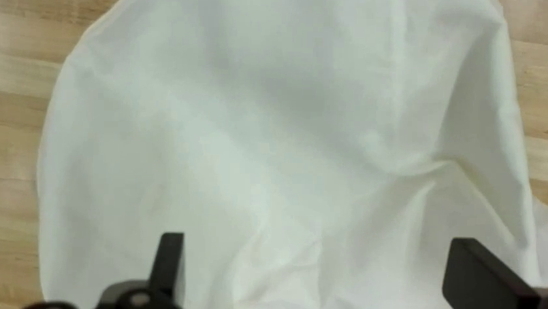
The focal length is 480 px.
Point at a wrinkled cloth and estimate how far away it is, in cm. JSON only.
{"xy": [281, 128], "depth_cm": 26.7}
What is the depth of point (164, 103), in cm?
27.7
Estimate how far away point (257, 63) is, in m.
0.24
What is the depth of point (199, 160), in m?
0.29
